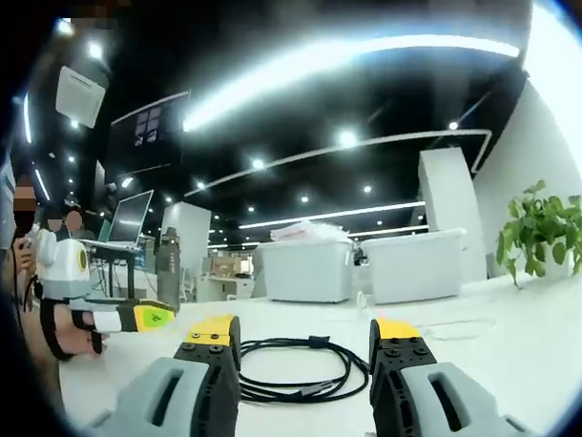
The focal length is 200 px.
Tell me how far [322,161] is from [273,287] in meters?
3.348

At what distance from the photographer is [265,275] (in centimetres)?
94.7

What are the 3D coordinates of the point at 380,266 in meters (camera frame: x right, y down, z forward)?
(0.320, 0.175, 0.664)

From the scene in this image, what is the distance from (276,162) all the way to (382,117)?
1.973m

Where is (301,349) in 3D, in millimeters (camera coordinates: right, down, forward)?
(12, 212, 276)

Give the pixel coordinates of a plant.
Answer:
(549, 231)

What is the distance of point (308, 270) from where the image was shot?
84.0cm

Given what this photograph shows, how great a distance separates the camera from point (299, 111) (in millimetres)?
2669

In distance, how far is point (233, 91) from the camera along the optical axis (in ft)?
6.548

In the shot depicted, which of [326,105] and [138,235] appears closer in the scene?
[138,235]

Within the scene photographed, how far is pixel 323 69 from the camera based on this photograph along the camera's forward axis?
194.5 centimetres

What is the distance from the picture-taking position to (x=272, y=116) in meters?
2.800

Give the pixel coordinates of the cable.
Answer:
(298, 367)

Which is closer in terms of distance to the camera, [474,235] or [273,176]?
[474,235]

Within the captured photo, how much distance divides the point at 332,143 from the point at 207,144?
2280 mm

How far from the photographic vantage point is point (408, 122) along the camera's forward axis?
2.454 metres

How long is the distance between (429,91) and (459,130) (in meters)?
0.823

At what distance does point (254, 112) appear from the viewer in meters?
2.717

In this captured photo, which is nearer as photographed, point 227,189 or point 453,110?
point 453,110
